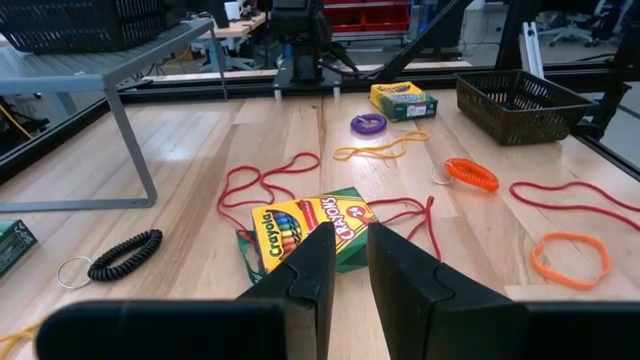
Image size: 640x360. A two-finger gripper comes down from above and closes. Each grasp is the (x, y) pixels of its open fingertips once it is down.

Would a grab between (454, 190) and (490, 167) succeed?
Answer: Yes

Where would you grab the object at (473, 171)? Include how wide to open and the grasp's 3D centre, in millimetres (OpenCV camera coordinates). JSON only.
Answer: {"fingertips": [[450, 188], [489, 167]], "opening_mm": 67, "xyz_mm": [161, -6, 349]}

